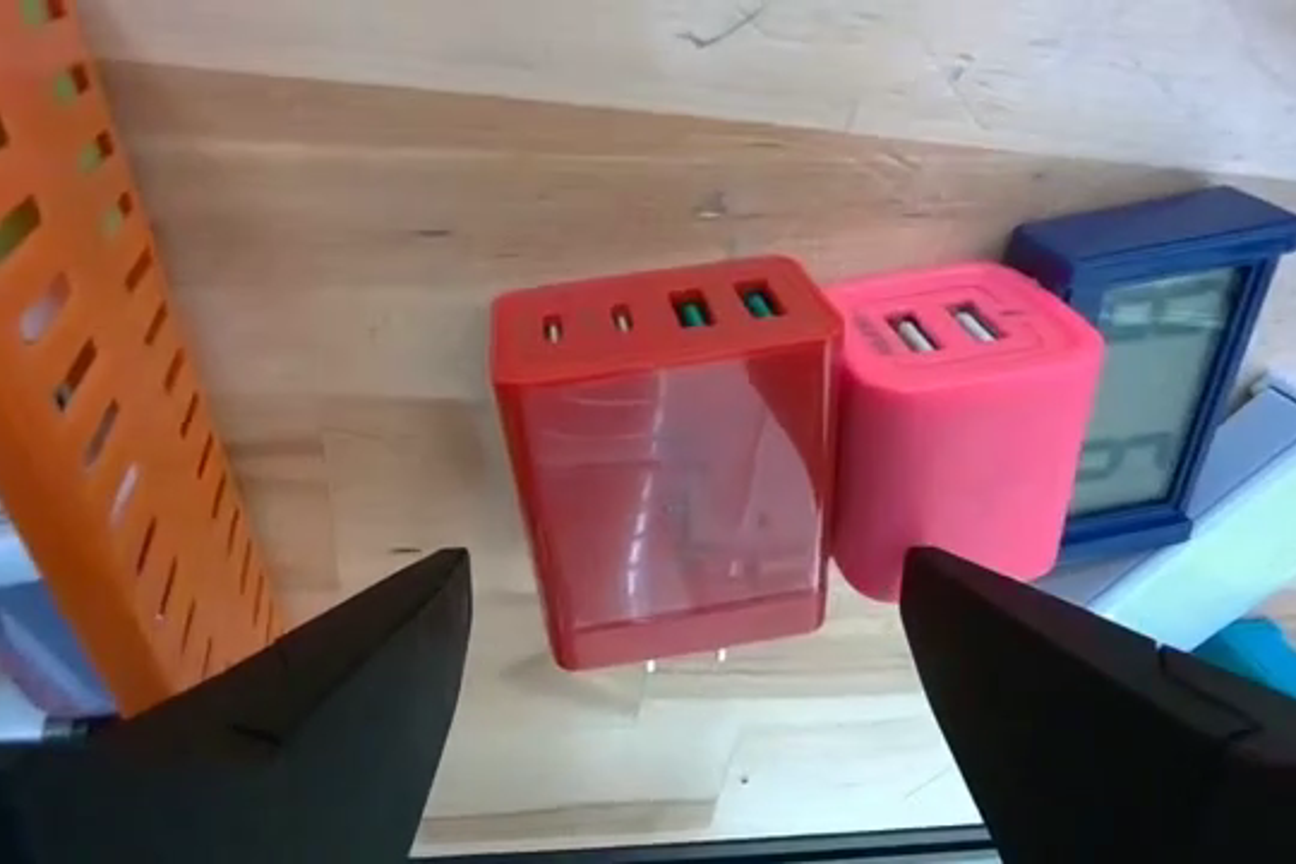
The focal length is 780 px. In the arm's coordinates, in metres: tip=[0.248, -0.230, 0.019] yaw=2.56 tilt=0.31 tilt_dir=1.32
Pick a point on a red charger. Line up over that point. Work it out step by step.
Red charger: at (663, 457)
Spot straight below the gripper: (689, 560)
Error right in the image ≈ -0.004 m
Error up in the image ≈ 0.018 m
Image right, in the arm's axes = (cos(yaw), sin(yaw)) = (cos(2.56), sin(2.56)) = (-0.836, 0.549)
Image up, in the arm's axes = (-sin(yaw), cos(yaw)) = (-0.549, -0.836)
Move = error right × image right + error up × image up = -0.004 × (-0.836, 0.549) + 0.018 × (-0.549, -0.836) = (-0.007, -0.017) m
Target = tip + move = (0.248, -0.230) + (-0.007, -0.017) = (0.241, -0.247) m
Length of the move = √((-0.007)² + (-0.017)²) = 0.018 m
Lined up already (within 0.02 m)? 0.018 < 0.02, so yes
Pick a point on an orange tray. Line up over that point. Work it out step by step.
Orange tray: at (51, 361)
Spot straight below the gripper: (689, 560)
Error right in the image ≈ -0.063 m
Error up in the image ≈ 0.045 m
Image right, in the arm's axes = (cos(yaw), sin(yaw)) = (cos(2.56), sin(2.56)) = (-0.836, 0.549)
Image up, in the arm's axes = (-sin(yaw), cos(yaw)) = (-0.549, -0.836)
Move = error right × image right + error up × image up = -0.063 × (-0.836, 0.549) + 0.045 × (-0.549, -0.836) = (0.028, -0.072) m
Target = tip + move = (0.248, -0.230) + (0.028, -0.072) = (0.276, -0.302) m
Length of the move = √(0.028² + (-0.072)²) = 0.077 m
Lined up already (within 0.02 m)? 0.077 ≥ 0.02, so no
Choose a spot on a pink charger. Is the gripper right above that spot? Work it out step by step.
Pink charger: at (968, 428)
Spot straight below the gripper: (689, 560)
Error right in the image ≈ 0.034 m
Error up in the image ≈ 0.023 m
Image right, in the arm's axes = (cos(yaw), sin(yaw)) = (cos(2.56), sin(2.56)) = (-0.836, 0.549)
Image up, in the arm's axes = (-sin(yaw), cos(yaw)) = (-0.549, -0.836)
Move = error right × image right + error up × image up = 0.034 × (-0.836, 0.549) + 0.023 × (-0.549, -0.836) = (-0.041, -0.001) m
Target = tip + move = (0.248, -0.230) + (-0.041, -0.001) = (0.207, -0.231) m
Length of the move = √((-0.041)² + (-0.001)²) = 0.041 m
Lined up (within 0.02 m)? 0.041 ≥ 0.02, so no
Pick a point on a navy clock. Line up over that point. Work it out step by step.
Navy clock: at (1155, 339)
Spot straight below the gripper: (689, 560)
Error right in the image ≈ 0.073 m
Error up in the image ≈ 0.023 m
Image right, in the arm's axes = (cos(yaw), sin(yaw)) = (cos(2.56), sin(2.56)) = (-0.836, 0.549)
Image up, in the arm's axes = (-sin(yaw), cos(yaw)) = (-0.549, -0.836)
Move = error right × image right + error up × image up = 0.073 × (-0.836, 0.549) + 0.023 × (-0.549, -0.836) = (-0.074, 0.021) m
Target = tip + move = (0.248, -0.230) + (-0.074, 0.021) = (0.174, -0.209) m
Length of the move = √((-0.074)² + 0.021²) = 0.077 m
Lined up already (within 0.02 m)? 0.077 ≥ 0.02, so no
